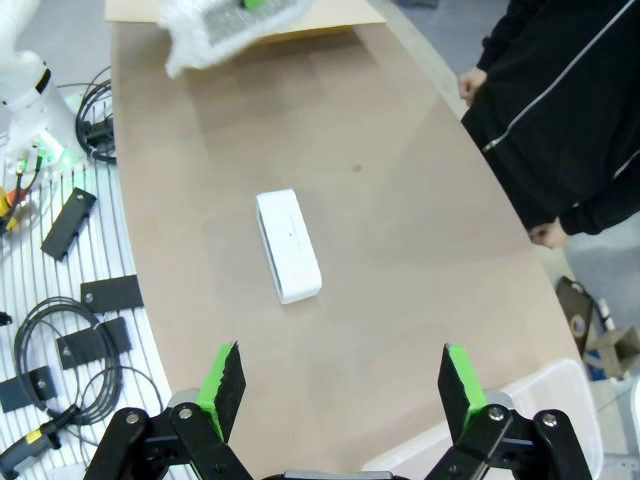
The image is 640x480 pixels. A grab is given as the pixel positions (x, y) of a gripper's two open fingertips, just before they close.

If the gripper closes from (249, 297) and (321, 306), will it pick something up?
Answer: No

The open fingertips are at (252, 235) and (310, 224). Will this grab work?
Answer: Yes

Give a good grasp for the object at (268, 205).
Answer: [[261, 253], [313, 240]]

